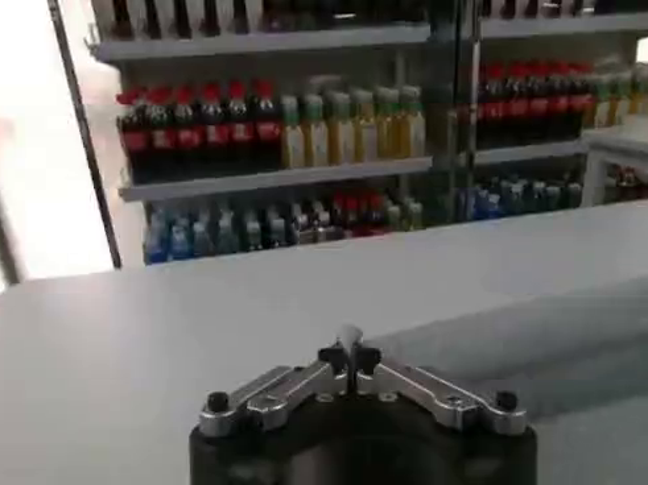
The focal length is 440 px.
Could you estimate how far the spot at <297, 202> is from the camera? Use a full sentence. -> The distance between the lens and the spot at <297, 202> is 1.473 meters.
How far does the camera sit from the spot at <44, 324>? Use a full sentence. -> By my estimate, the spot at <44, 324> is 0.374 meters from the camera.
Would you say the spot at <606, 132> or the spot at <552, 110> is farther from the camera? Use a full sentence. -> When the spot at <606, 132> and the spot at <552, 110> are compared by camera distance, the farther is the spot at <552, 110>.
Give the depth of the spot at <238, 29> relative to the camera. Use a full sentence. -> The distance between the lens and the spot at <238, 29> is 1.162 meters.
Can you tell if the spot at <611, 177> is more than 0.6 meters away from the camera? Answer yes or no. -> Yes.
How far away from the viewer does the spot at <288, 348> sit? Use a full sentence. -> The picture puts the spot at <288, 348> at a depth of 0.321 meters.
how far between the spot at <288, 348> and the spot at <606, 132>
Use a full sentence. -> The estimated distance from the spot at <606, 132> to the spot at <288, 348> is 1.202 meters.
